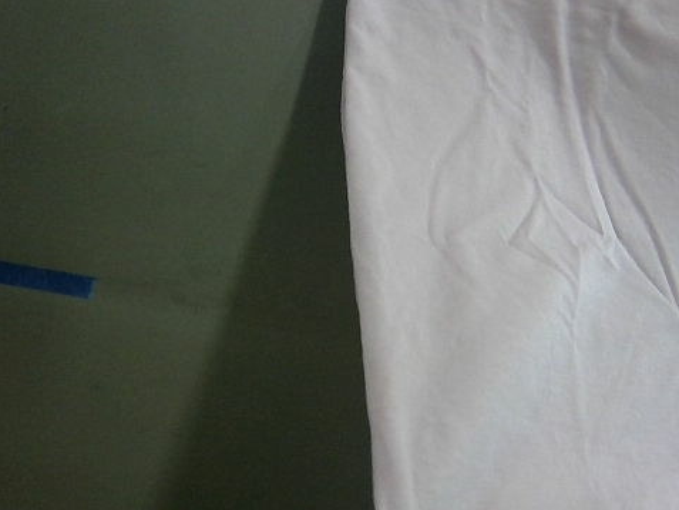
### Estimate how far the spot at 564,423 lies from the spot at 480,4 in the physical scene. Answer in cm. Tell me briefly.
approx 19.1 cm

### Estimate how far the spot at 40,81 lies from the spot at 41,458 in the physical scene. Answer in cm. Tell me briefly.
approx 16.5 cm

### Estimate how far the spot at 609,399 lies from the spot at 400,244 in the physical scene. Answer in cm. Tell me briefly.
approx 11.9 cm

### Quick one: depth of the spot at 40,81 in cm? Tell me briefly.
I'd estimate 28.9 cm.

### Distance of the spot at 480,4 from the lens in cm? Tell me briefly.
Approximately 30.2 cm.

